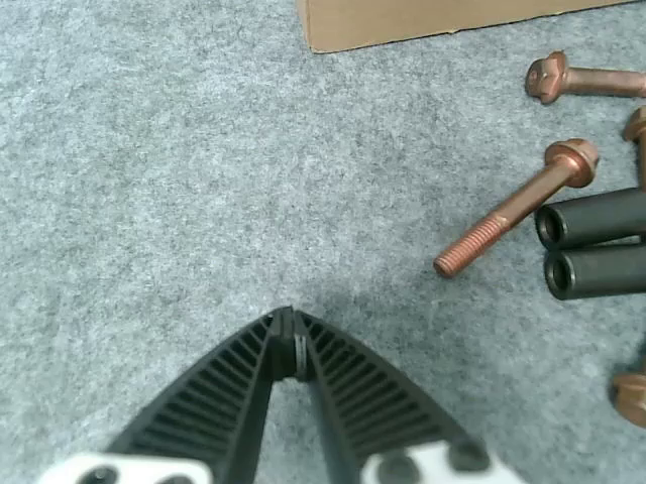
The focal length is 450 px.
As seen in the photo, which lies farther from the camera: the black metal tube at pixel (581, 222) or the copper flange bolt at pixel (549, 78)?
The copper flange bolt
